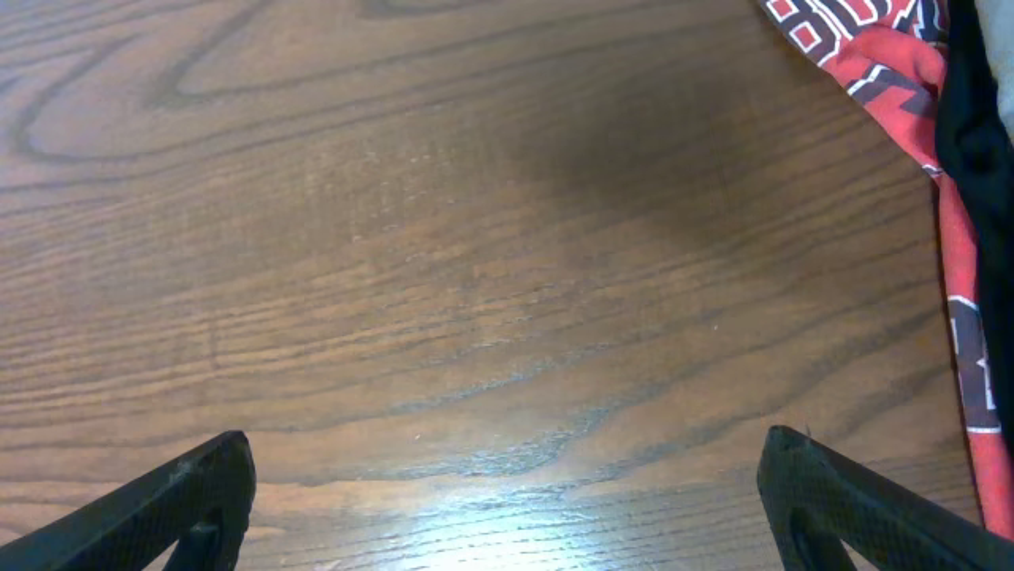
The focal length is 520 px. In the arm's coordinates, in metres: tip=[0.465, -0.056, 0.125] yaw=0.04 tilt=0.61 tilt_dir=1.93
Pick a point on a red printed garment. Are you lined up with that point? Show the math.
Red printed garment: pixel (875, 40)
Spot straight below the gripper: (569, 409)
Gap right in the image ≈ 0.122 m
Gap up in the image ≈ 0.142 m
Image right, in the arm's axes = (cos(yaw), sin(yaw)) = (cos(0.04), sin(0.04)) = (0.999, 0.040)
Image up, in the arm's axes = (-sin(yaw), cos(yaw)) = (-0.040, 0.999)
Move = gap right × image right + gap up × image up = 0.122 × (0.999, 0.040) + 0.142 × (-0.040, 0.999) = (0.116, 0.147) m
Goal = tip + move = (0.465, -0.056) + (0.116, 0.147) = (0.581, 0.091) m
Distance to move = √(0.116² + 0.147²) = 0.187 m
Lined up (within 0.02 m)? 0.187 ≥ 0.02, so no
